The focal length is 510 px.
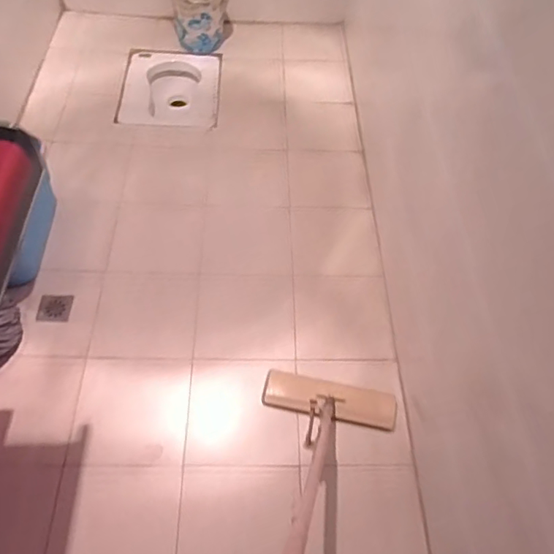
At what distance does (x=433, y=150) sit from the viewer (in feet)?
4.319

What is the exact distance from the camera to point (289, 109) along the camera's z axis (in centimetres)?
235.5

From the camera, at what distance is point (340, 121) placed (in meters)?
2.230

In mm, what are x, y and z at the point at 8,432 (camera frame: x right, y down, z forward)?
(-733, 424, 1404)

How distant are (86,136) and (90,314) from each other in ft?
3.058

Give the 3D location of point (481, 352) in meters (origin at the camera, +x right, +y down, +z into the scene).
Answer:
(0.428, 0.159, 1.078)

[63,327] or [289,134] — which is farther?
[289,134]

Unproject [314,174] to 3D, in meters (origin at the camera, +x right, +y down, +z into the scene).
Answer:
(0.154, -0.421, 2.110)

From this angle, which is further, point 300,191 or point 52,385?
point 300,191

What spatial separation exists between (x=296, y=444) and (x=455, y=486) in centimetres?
43.3

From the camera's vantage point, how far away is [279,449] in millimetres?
1423

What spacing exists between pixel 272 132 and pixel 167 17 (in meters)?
0.950

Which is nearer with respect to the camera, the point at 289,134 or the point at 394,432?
the point at 394,432

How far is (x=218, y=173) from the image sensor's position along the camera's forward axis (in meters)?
2.080

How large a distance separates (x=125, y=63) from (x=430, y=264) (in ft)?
6.074

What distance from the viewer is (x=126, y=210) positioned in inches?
75.50

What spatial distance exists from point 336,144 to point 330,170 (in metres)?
0.143

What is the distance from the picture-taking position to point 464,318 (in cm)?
113.9

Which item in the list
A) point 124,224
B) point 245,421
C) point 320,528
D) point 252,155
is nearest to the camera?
point 320,528

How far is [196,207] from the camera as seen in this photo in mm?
1972

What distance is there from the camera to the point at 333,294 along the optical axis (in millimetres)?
1757

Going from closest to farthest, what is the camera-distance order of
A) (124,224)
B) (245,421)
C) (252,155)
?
1. (245,421)
2. (124,224)
3. (252,155)

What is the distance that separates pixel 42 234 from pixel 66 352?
0.438 metres
